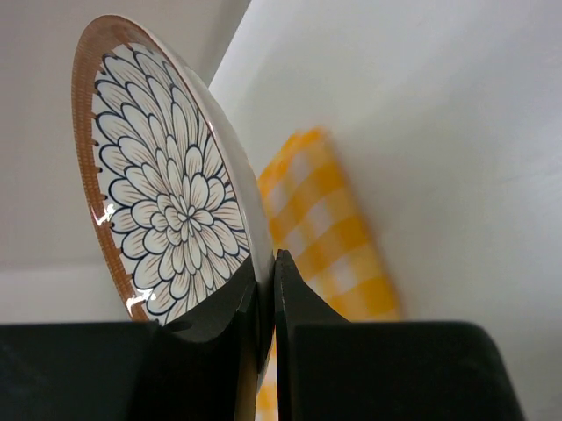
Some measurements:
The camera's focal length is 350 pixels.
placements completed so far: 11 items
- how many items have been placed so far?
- 11 items
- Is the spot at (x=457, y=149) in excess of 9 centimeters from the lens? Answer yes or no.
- yes
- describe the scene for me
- A round dish with a black and white petal pattern and a brown rim is tilted on edge at the black gripper fingers. Behind it is a blurry yellow and white checked item on a pale surface. The rest of the background is plain white or grey.
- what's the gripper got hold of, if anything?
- It's holding a patterned plate by its edge.
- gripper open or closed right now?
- Closed on an object
